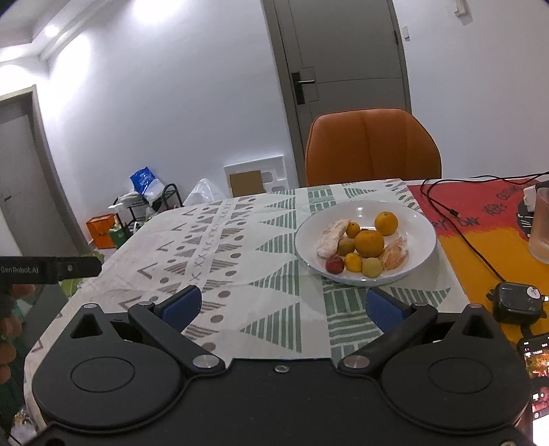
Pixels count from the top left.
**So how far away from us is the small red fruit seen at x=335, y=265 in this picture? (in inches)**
~13.0 inches

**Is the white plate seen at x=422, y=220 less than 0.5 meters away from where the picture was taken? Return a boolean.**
true

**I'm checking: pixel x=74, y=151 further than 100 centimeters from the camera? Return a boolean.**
true

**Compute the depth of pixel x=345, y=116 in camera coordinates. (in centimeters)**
~81.3 centimeters

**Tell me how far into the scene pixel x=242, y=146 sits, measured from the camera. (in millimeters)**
~1795 millimeters

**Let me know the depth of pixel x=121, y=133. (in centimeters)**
~180.6 centimeters

